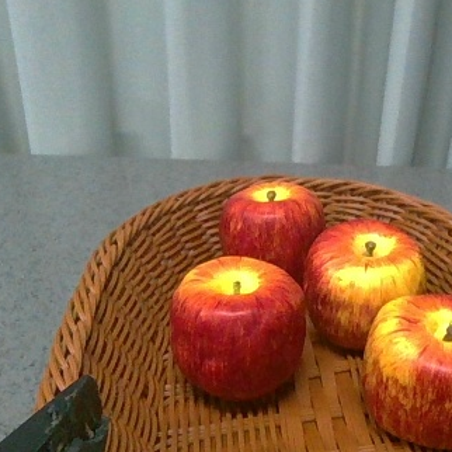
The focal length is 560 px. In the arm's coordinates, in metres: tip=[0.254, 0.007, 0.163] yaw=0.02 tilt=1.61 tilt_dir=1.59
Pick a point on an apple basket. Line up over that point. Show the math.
Apple basket: pixel (105, 285)
Going straight down, the gripper lands: below the picture
Error right in the picture ≈ -0.097 m
Error up in the picture ≈ 0.185 m
Picture right, in the arm's axes = (cos(yaw), sin(yaw)) = (cos(0.02), sin(0.02)) = (1.000, 0.020)
Picture up, in the arm's axes = (-sin(yaw), cos(yaw)) = (-0.020, 1.000)
Move = error right × picture right + error up × picture up = -0.097 × (1.000, 0.020) + 0.185 × (-0.020, 1.000) = (-0.101, 0.183) m
Target = tip + move = (0.254, 0.007) + (-0.101, 0.183) = (0.153, 0.190) m
Length of the move = √((-0.101)² + 0.183²) = 0.209 m
Lined up before moving (within 0.02 m)? 0.209 ≥ 0.02, so no
